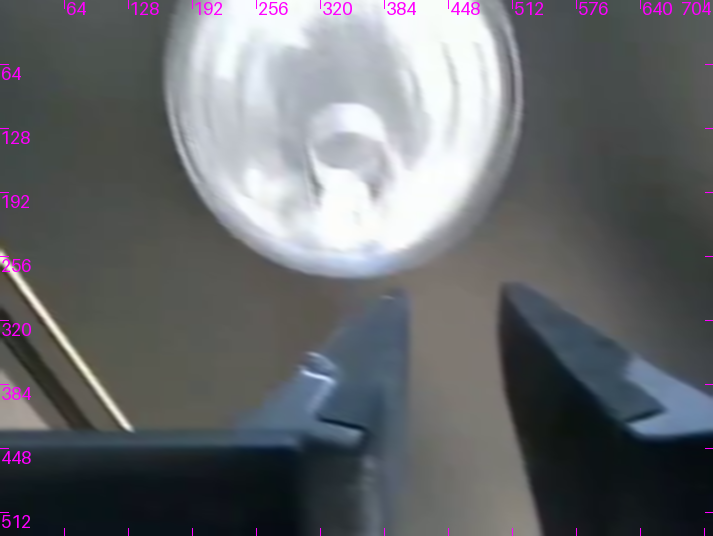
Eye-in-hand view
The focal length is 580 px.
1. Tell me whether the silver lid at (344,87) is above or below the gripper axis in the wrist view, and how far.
up: 0.031 meters
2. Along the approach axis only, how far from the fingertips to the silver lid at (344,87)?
~0.085 meters
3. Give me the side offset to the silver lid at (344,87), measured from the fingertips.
left: 0.031 meters
